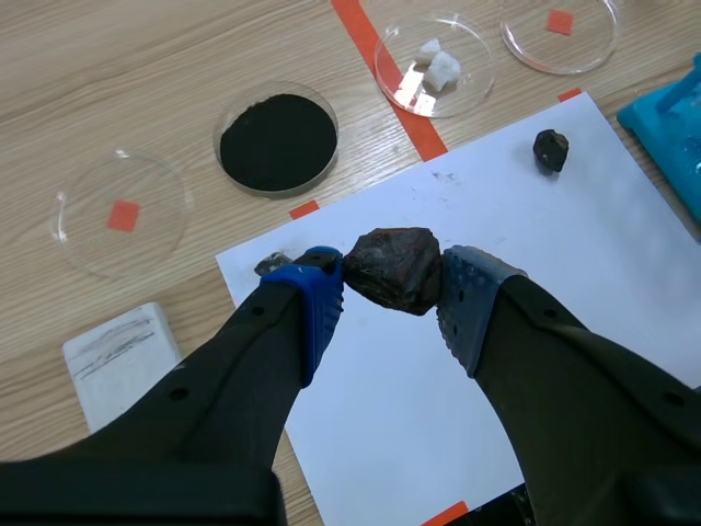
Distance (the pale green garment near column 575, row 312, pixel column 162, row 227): Not in frame
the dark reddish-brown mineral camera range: 5.1 inches
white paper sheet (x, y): column 437, row 362
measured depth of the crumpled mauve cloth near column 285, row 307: Crumpled mauve cloth not found
